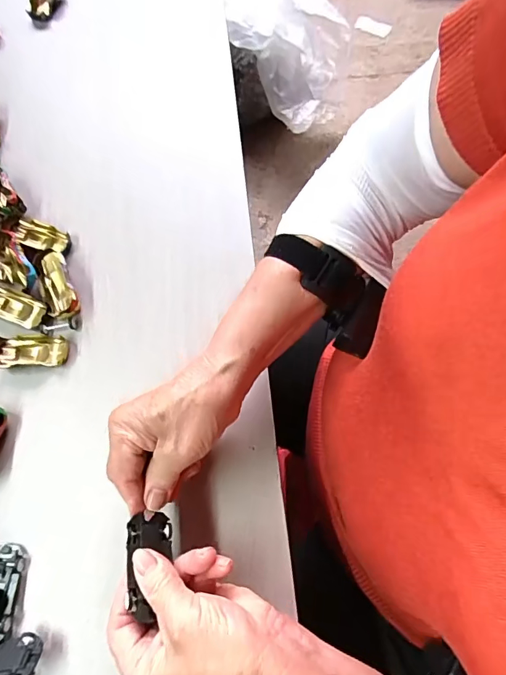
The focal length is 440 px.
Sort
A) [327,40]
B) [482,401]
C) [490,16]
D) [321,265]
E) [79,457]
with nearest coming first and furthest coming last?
[482,401] < [490,16] < [321,265] < [79,457] < [327,40]

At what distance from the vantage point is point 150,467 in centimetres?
29.9

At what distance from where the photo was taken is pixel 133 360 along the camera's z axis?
1.319ft

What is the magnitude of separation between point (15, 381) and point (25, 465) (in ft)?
0.243

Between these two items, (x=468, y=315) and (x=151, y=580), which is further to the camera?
(x=151, y=580)

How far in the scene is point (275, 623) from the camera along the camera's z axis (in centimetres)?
26.1

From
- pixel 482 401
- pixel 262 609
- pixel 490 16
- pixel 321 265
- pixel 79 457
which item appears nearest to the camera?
pixel 482 401

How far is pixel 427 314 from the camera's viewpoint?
20.4cm

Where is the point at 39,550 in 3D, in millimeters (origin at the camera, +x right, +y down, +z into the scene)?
(-168, 168, 343)

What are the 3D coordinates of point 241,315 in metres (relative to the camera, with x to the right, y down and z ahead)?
(-0.008, -0.015, 0.305)

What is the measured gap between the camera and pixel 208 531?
34.3cm

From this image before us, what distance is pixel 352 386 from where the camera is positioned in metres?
0.295

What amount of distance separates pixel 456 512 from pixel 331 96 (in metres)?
1.535

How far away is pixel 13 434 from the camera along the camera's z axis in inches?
14.85

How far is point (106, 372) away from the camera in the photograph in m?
0.396

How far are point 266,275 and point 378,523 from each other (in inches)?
6.95

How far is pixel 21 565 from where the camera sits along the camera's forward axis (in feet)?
1.088

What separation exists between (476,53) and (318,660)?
1.112 feet

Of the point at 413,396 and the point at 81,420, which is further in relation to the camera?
the point at 81,420

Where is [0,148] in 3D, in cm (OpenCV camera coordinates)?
(-27.8, -20.8, 48.6)

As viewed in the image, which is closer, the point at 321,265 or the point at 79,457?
the point at 321,265

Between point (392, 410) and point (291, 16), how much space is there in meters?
1.264

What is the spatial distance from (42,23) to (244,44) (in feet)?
2.547
